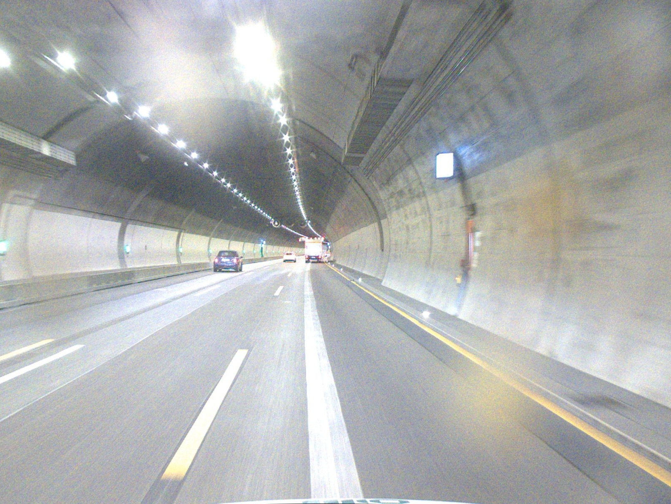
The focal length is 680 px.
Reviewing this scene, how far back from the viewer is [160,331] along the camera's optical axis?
12.8m

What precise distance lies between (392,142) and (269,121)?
15.8m

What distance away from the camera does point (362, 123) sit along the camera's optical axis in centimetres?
1991

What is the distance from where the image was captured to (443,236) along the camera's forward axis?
18667mm

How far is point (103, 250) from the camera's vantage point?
4202cm

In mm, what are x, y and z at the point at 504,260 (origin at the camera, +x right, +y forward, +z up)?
(3208, 12910, -158)

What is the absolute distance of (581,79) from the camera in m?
8.56

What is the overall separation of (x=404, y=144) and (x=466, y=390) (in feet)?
41.9

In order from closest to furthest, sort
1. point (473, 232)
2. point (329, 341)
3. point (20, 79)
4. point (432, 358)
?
point (432, 358) → point (329, 341) → point (473, 232) → point (20, 79)

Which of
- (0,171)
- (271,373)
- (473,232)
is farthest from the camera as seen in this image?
(0,171)

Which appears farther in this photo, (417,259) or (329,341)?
(417,259)

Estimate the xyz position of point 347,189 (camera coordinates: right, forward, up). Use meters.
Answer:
(0.72, 43.06, 3.80)

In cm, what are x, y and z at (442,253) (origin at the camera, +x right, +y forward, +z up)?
(293, 1857, -4)

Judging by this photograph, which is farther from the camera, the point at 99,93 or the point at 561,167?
the point at 99,93

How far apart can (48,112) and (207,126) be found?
14049 millimetres

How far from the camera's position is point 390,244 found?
2969cm

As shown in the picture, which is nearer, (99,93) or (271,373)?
(271,373)

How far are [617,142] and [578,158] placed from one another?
1.16 meters

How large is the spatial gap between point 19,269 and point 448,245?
62.3ft

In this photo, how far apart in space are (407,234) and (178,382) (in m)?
17.9

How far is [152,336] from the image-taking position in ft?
38.6

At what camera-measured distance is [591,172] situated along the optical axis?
906 cm

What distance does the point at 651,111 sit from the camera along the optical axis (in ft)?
24.1
